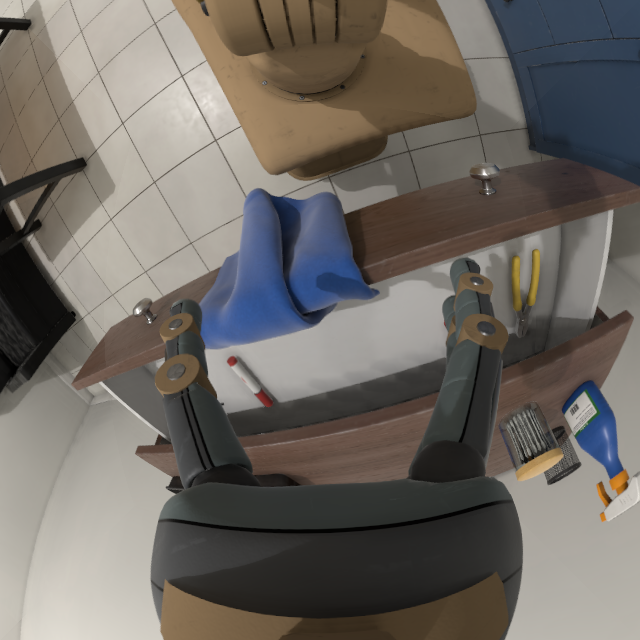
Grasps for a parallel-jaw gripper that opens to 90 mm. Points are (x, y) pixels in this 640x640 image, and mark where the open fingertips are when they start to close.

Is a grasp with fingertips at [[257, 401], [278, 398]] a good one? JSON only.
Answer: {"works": false, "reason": "off_balance"}

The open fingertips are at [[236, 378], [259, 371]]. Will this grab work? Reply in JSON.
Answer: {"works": true}

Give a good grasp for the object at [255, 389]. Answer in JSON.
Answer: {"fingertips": [[244, 385], [266, 381]]}

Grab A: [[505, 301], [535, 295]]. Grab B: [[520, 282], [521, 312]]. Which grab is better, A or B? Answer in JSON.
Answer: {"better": "A", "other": "too_narrow"}

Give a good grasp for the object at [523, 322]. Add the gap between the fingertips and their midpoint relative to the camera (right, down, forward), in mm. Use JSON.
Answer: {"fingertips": [[502, 297], [540, 286]], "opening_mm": 83, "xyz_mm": [329, -46, 362]}

